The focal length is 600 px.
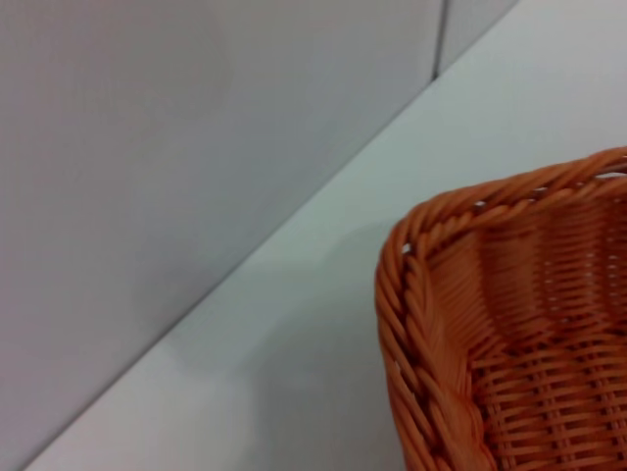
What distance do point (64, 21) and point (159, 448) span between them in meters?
0.187

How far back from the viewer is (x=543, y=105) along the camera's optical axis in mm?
310

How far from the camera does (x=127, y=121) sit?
180 mm

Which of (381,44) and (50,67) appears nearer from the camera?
(50,67)

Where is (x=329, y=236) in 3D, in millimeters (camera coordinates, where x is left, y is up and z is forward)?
(-11, 1, 295)

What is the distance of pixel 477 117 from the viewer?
12.28 inches

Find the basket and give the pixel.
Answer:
(405, 324)

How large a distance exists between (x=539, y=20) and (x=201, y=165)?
0.725 ft

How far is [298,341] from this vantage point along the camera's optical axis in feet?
0.901

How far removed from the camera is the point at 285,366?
0.889 ft

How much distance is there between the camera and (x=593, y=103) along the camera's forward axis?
307 millimetres

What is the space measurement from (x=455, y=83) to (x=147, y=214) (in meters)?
0.188

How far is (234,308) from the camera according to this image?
0.936 ft

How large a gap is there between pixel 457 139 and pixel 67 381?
0.709ft

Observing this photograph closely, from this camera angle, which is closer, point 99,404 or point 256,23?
point 256,23

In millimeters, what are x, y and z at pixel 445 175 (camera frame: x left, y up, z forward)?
(-69, 32, 300)

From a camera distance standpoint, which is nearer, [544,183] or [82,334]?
[544,183]

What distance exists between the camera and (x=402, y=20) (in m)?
0.262
